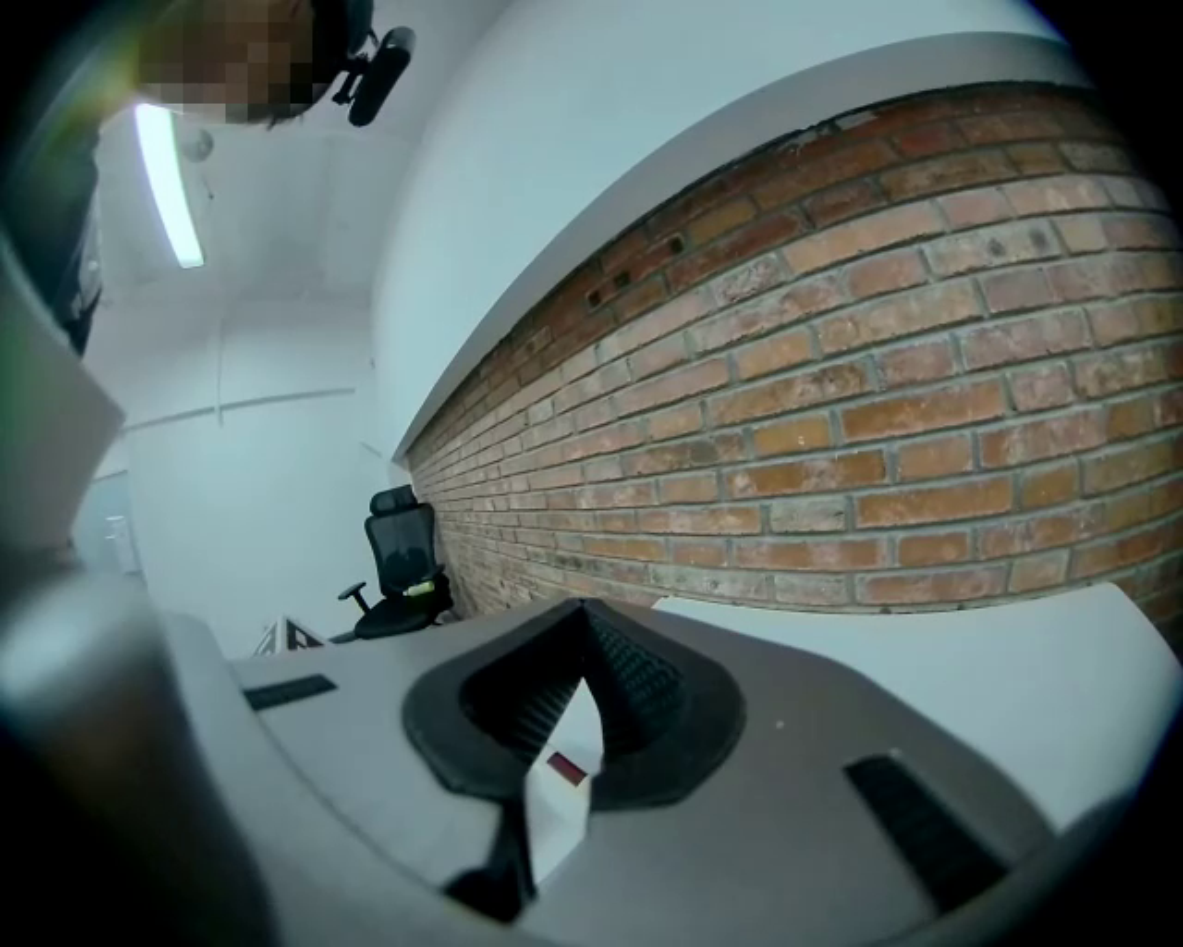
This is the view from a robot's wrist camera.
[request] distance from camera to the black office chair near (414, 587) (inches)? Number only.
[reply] 59.9
